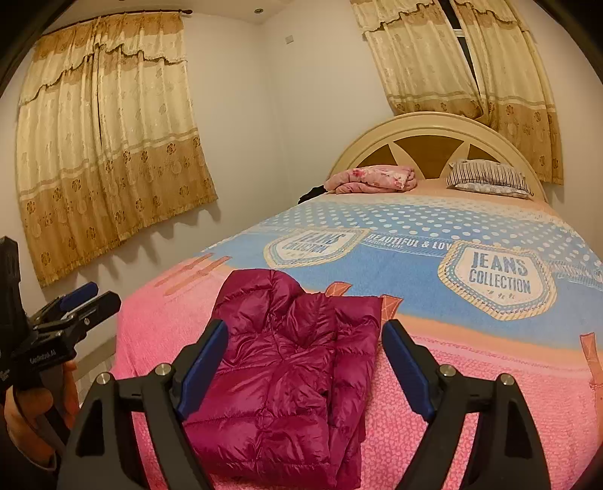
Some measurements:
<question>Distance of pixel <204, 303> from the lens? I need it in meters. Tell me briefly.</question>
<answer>Seen from the camera, pixel <204, 303> lies at a depth of 0.502 m.</answer>
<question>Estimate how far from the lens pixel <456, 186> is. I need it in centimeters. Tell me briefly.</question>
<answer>The range from the camera to pixel <456, 186> is 115.0 cm.</answer>
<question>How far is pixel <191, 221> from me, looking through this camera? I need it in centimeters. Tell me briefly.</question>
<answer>In this image, the depth of pixel <191, 221> is roughly 162.2 cm.</answer>
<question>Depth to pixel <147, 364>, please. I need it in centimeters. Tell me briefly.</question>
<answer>In camera coordinates, pixel <147, 364> has a depth of 32.9 cm.</answer>
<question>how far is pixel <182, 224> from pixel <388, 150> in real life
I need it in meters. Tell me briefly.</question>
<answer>A straight line from pixel <388, 150> to pixel <182, 224> would be 1.696 m long.</answer>
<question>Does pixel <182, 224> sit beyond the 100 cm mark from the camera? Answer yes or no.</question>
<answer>Yes</answer>
